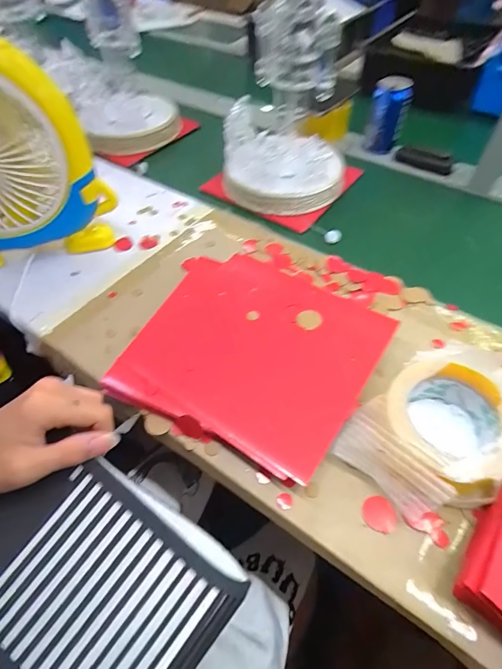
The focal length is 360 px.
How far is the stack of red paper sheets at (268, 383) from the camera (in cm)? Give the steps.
Endpoints: (157, 309), (353, 409)
True span: about 25.5 cm
Span in pixels = sqrt((353 - 157)^2 + (409 - 309)^2) = 220 px
Depth = focal length * true span / span in pixels = 360 * 25.5 / 220 = 41.7 cm
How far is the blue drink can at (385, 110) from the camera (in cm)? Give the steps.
Endpoints: (400, 76), (372, 152)
True span: about 15.4 cm
Span in pixels = sqrt((400 - 372)^2 + (152 - 76)^2) = 81 px
Depth = focal length * true span / span in pixels = 360 * 15.4 / 81 = 68.4 cm
